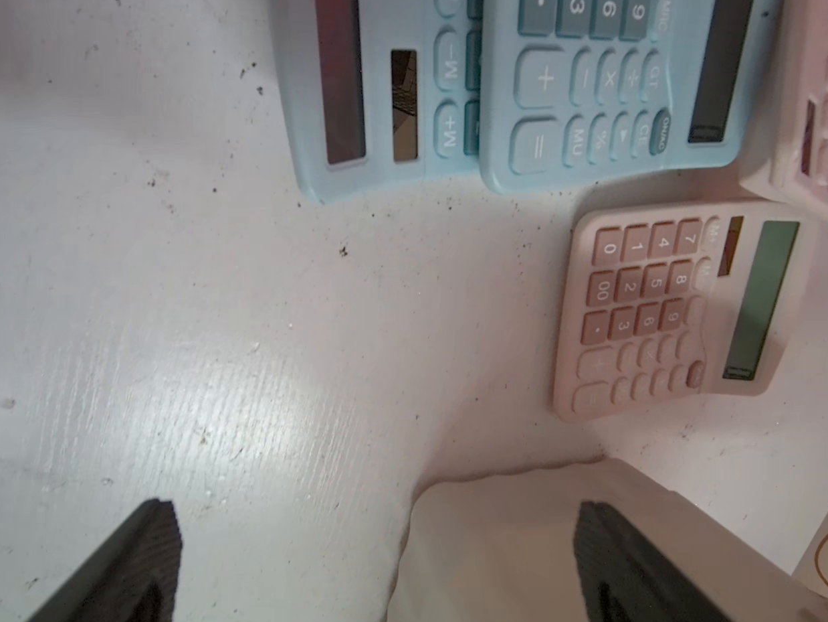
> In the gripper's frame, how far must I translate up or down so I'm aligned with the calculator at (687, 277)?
down 25 millimetres
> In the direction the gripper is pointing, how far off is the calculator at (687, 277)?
158 millimetres
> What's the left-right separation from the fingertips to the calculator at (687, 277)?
right 157 millimetres
